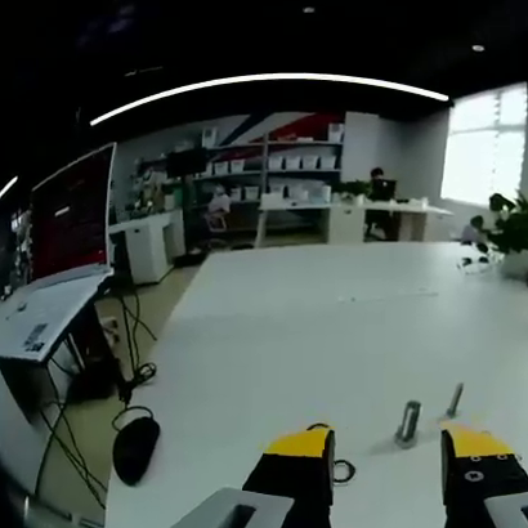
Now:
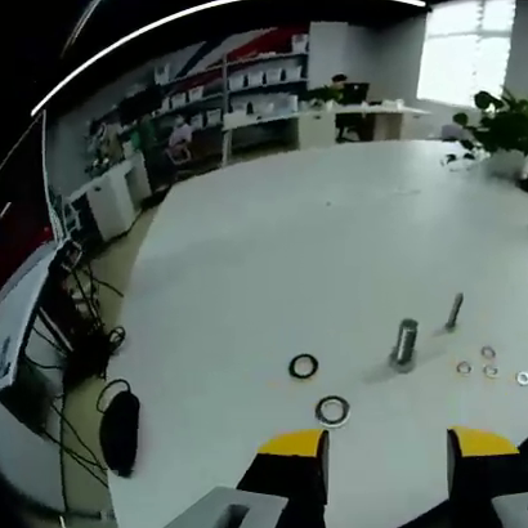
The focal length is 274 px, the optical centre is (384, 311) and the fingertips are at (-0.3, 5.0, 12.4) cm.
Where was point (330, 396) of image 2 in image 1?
[339, 460]
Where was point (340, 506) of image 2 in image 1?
out of view
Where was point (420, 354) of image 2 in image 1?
[422, 434]
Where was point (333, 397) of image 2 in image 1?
[342, 461]
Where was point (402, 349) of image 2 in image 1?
[406, 428]
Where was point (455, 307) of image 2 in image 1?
[456, 395]
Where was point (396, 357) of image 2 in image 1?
[401, 435]
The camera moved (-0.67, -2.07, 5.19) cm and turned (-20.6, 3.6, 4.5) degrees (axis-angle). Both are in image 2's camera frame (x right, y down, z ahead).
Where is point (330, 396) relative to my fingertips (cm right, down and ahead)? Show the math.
Match in image 1: (339, 460)
Lens distortion: too large to triangulate
Depth by eye ≈ 27.9 cm
Right of the camera ≈ -5.8 cm
Down from the camera ≈ 9.1 cm
Offset = (right, down, depth) - fingertips = (-5.8, 9.1, 27.9) - (-0.3, 5.0, 12.4) = (-5.5, 4.1, 15.5) cm
Between the fingers? no
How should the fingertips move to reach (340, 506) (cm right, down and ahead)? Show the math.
Match in image 1: out of view, so can't triangulate
Depth by eye ≈ 20.1 cm
Right of the camera ≈ -4.0 cm
Down from the camera ≈ 17.9 cm
Offset = (right, down, depth) - fingertips = (-4.0, 17.9, 20.1) - (-0.3, 5.0, 12.4) = (-3.7, 12.9, 7.7) cm
Between the fingers? no
